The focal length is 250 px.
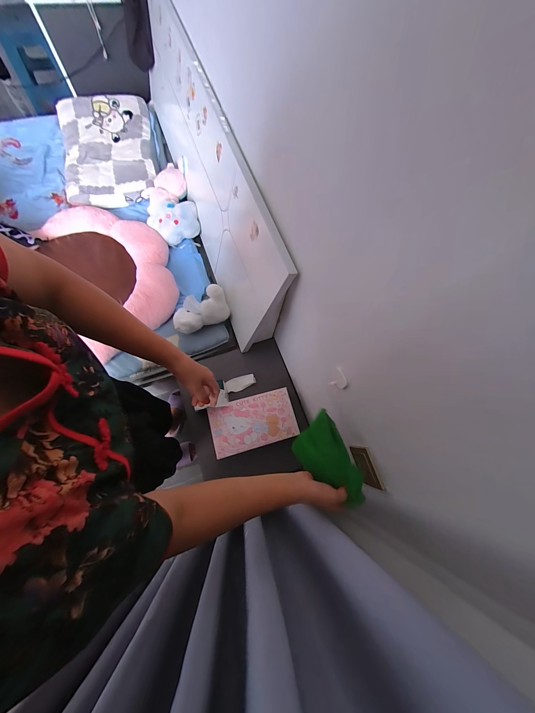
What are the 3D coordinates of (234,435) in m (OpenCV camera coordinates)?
(-0.105, 0.255, 0.814)

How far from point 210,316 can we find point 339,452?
2.087 feet

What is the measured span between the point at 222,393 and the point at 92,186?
121.0 cm

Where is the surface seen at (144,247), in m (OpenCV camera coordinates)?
(-0.510, -0.452, 1.048)

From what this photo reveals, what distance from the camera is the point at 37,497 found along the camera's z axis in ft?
0.597

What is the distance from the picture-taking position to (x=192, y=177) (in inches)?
47.16

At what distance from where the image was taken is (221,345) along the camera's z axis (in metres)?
1.004

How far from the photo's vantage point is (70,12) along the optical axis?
4.373 feet

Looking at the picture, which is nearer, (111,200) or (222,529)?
(222,529)

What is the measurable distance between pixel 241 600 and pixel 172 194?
1.465 m

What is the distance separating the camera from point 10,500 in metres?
0.170

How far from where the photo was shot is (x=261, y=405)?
0.849 m

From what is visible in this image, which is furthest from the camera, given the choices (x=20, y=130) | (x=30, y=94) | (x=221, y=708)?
(x=30, y=94)

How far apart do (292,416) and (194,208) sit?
0.982m

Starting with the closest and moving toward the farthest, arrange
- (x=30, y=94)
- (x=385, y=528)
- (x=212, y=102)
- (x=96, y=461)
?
(x=96, y=461) < (x=385, y=528) < (x=212, y=102) < (x=30, y=94)

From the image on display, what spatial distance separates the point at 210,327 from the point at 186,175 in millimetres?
750

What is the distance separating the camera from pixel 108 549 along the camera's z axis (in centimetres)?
19.9

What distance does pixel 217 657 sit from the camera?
1.282ft

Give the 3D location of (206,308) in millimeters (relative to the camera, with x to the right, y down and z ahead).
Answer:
(-220, -175, 913)

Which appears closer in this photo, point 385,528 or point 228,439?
point 385,528

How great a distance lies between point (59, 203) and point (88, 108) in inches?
22.33

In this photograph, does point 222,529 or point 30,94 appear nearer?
point 222,529

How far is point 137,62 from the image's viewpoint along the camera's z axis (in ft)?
4.435
